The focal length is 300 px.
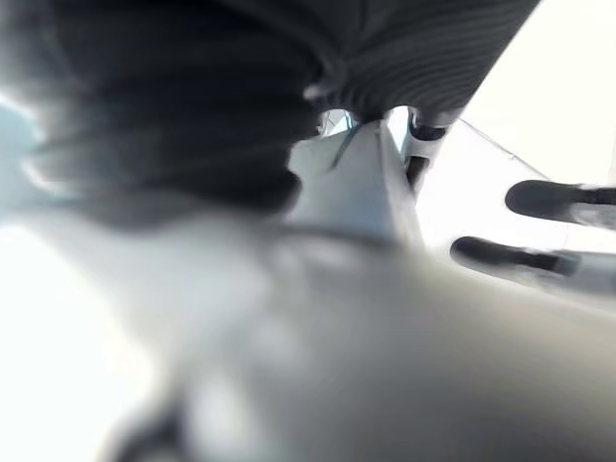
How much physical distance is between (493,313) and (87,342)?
11.9 cm

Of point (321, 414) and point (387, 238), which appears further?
point (387, 238)

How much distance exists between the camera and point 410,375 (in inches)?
2.58

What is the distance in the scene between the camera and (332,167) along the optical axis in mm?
108

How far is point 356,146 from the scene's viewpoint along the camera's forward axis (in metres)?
0.106

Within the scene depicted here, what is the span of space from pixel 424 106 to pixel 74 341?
11.3 centimetres

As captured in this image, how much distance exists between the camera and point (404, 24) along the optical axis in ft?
0.171

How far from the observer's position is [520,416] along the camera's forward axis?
6.9 centimetres

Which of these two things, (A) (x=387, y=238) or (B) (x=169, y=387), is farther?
(A) (x=387, y=238)

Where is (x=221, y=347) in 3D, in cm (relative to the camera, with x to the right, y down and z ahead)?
(-2.2, 2.9, 7.3)

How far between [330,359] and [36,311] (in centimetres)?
8.8

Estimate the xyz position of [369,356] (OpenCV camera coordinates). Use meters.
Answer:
(0.015, 0.032, 0.074)

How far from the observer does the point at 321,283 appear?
0.086 m

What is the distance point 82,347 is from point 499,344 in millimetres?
115

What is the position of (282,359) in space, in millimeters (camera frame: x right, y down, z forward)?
(-6, 32, 74)

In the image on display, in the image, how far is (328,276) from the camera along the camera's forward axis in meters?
0.088

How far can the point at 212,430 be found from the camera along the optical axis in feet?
0.215

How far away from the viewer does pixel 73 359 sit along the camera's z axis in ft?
0.259

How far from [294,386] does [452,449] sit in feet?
0.121
